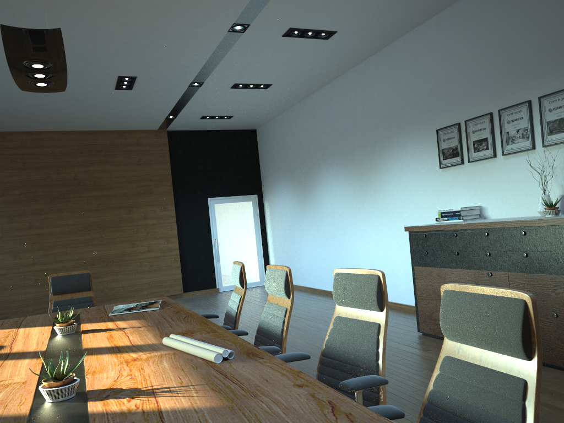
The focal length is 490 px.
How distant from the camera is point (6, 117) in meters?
8.46

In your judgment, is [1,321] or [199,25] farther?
[199,25]

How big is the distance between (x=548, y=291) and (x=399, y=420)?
5.66 ft

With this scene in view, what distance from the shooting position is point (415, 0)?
17.7ft

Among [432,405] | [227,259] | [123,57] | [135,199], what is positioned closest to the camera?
[432,405]

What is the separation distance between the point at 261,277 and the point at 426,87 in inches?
259

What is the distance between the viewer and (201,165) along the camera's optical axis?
11063mm

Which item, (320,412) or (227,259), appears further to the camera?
(227,259)

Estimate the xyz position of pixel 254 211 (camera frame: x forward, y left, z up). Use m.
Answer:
(11.54, 0.66, 0.53)

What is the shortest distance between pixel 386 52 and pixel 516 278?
3.90 m

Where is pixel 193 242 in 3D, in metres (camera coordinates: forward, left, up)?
(10.95, 1.98, -0.19)

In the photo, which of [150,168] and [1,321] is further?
[150,168]

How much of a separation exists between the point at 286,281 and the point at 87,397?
1.46 m

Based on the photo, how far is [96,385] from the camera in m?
2.02

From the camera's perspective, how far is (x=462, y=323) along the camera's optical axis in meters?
1.65

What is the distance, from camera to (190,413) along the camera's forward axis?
5.28ft

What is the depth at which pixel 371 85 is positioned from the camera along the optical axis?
23.6 ft

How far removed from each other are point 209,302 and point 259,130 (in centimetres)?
426

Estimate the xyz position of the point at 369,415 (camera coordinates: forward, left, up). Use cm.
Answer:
(145, -26, -54)

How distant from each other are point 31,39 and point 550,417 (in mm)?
3879

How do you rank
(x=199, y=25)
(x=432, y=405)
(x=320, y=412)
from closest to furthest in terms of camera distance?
(x=320, y=412)
(x=432, y=405)
(x=199, y=25)

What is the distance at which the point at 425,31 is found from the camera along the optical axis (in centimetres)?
604

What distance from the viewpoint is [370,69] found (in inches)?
282
